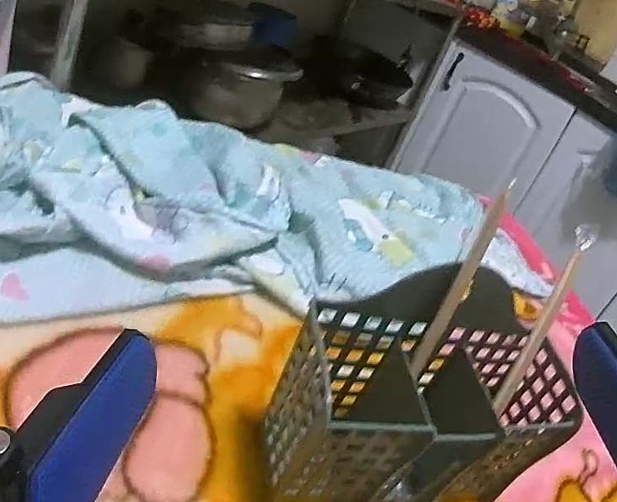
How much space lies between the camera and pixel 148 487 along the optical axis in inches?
10.78

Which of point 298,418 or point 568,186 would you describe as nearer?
point 298,418

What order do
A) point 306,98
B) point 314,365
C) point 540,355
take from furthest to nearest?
point 306,98 → point 540,355 → point 314,365

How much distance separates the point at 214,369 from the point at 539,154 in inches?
50.34

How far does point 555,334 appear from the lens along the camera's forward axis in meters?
0.542

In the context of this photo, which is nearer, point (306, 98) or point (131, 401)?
point (131, 401)

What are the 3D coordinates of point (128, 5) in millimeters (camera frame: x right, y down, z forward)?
(-387, -499, 944)

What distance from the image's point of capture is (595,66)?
1.597 meters

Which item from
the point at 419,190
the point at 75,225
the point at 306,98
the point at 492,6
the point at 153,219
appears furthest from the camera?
the point at 492,6

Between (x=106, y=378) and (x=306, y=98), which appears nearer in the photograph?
(x=106, y=378)

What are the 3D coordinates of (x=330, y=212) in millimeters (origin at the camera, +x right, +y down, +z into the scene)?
(22, -39, 518)

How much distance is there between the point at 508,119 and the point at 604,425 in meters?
1.445

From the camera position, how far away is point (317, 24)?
4.863 feet

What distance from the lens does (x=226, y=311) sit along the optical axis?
1.352 ft

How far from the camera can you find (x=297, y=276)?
45.1 centimetres

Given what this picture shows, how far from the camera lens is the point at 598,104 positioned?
1.206 m

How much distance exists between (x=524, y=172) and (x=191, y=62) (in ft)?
3.280

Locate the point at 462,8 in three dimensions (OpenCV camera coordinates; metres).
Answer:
(0.422, -0.672, 1.279)

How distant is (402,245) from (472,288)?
23.7 cm

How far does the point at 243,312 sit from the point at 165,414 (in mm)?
121

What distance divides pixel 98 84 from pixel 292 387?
812 mm

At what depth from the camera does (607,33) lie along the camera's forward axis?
60.19 inches

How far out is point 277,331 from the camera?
1.359 ft
